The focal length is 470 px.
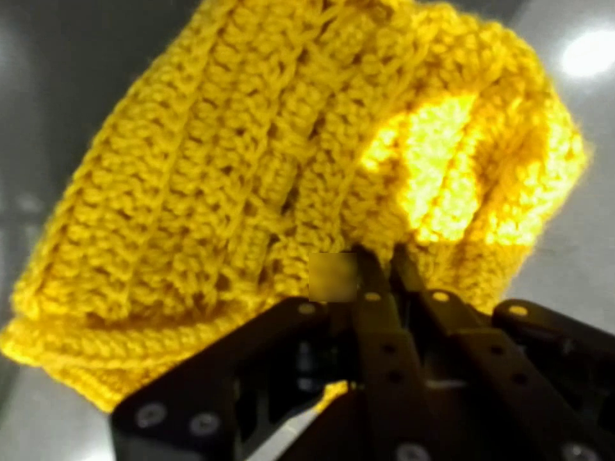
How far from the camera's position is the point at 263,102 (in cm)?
13.5

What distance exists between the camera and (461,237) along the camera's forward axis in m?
0.155

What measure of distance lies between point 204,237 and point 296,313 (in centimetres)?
4.0

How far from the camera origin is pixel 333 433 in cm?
8.3

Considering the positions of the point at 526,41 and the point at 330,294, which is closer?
the point at 330,294

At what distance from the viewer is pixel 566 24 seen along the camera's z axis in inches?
7.58

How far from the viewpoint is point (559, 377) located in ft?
0.371

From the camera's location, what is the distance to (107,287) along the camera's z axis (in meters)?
0.135

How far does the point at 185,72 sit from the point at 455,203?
91 millimetres

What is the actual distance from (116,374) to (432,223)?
0.355ft

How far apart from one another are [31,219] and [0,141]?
3.3 cm

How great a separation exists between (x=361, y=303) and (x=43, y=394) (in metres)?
0.158

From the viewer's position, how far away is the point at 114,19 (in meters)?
0.186

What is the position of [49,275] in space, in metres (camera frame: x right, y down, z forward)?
(-0.074, 0.013, 0.133)

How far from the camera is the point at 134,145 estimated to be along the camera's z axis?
13.2 cm

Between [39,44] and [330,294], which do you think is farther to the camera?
[39,44]

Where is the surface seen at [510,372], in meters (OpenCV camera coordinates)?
(0.039, 0.027, 0.091)

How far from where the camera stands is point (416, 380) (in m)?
0.089

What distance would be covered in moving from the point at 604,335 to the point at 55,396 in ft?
0.674

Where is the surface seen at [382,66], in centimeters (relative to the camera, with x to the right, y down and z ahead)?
(2.1, -4.7, 13.5)

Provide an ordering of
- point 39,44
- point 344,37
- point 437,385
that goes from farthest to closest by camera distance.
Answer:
point 39,44, point 344,37, point 437,385

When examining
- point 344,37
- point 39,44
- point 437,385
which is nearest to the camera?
point 437,385

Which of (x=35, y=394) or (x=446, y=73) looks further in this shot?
(x=35, y=394)
